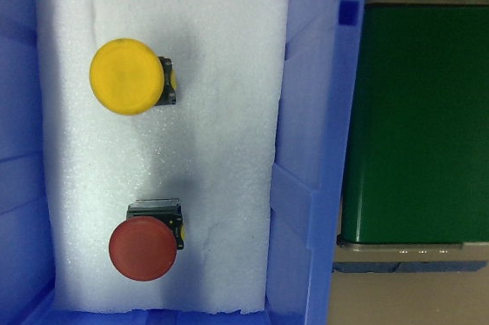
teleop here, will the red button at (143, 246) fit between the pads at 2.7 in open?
Yes
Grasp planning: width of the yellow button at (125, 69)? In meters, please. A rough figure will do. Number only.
0.04
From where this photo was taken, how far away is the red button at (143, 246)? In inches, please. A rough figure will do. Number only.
9
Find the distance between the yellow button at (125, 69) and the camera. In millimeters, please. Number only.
207
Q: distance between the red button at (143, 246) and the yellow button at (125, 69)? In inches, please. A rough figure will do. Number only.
4
